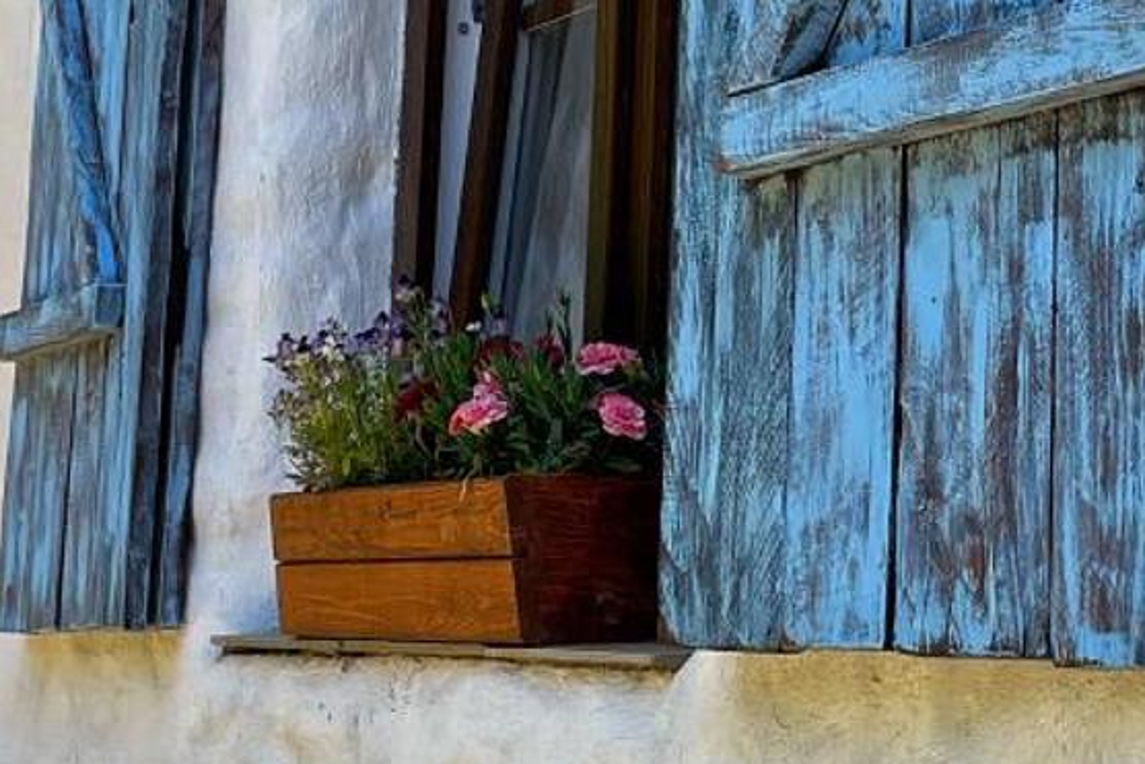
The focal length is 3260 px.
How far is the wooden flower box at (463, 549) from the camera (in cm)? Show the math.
Endpoints: (276, 559), (656, 559)
True size ≈ 39.0 cm
Size in the image = 656 - 276 = 380 px
Depth = focal length * true size / size in the image = 3260 * 39.0 / 380 = 334.6 cm
